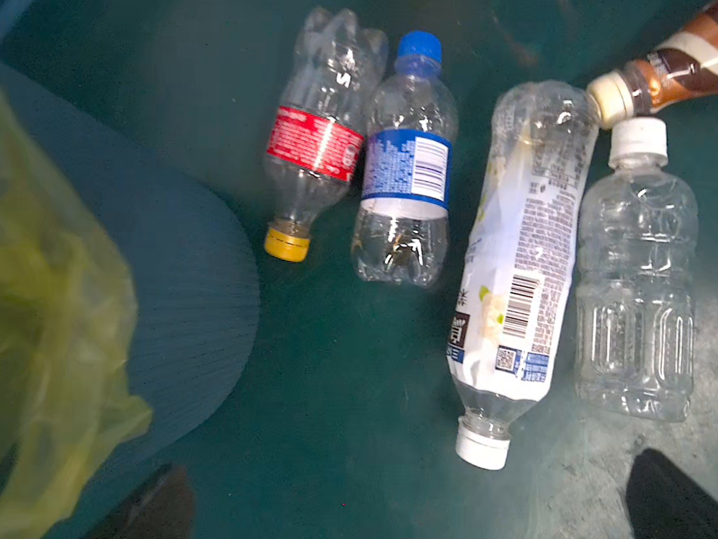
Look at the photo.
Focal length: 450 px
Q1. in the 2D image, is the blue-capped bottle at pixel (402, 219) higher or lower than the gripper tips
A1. higher

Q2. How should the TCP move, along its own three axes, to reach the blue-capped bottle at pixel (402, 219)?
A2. right 0.4 centimeters, down 2.9 centimeters, forward 17.7 centimeters

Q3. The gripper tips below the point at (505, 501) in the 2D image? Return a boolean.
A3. false

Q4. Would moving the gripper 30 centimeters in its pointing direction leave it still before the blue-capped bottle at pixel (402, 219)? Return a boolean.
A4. false

